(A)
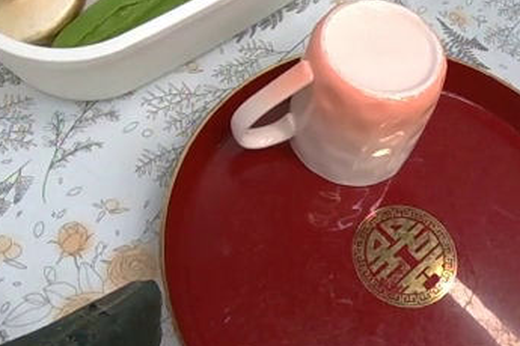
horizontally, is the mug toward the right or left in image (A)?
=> Right
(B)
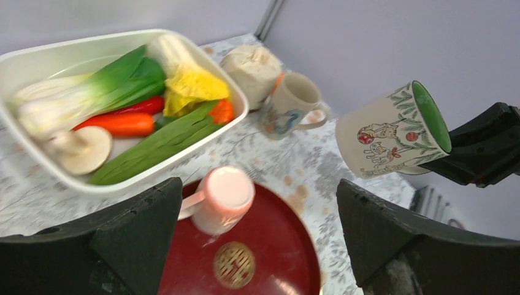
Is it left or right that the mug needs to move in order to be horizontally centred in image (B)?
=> Left
